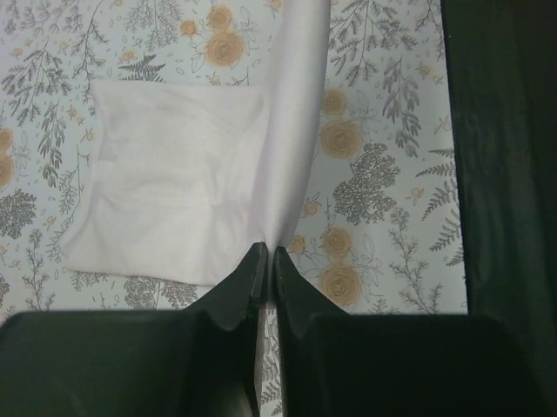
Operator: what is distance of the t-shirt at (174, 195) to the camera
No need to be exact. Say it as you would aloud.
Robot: Thirty-seven centimetres
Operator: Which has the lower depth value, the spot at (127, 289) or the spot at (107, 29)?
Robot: The spot at (127, 289)
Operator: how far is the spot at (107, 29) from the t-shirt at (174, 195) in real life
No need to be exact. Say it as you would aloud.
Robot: Twenty-four centimetres
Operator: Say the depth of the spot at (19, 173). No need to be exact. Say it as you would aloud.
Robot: Forty-one centimetres
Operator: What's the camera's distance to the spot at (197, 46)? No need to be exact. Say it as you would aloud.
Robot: Thirty-nine centimetres
